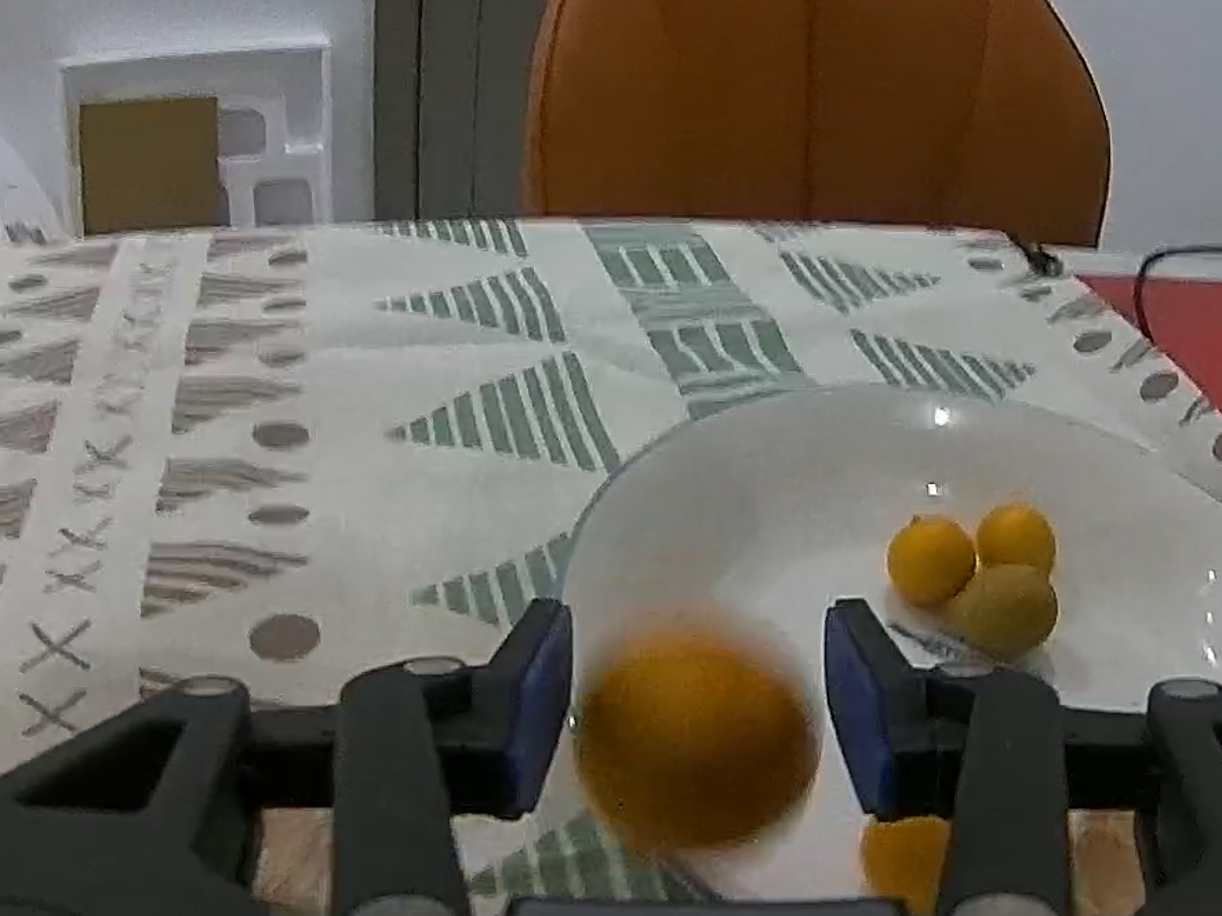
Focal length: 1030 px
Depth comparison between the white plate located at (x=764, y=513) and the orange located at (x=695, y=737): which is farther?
The white plate lies farther out.
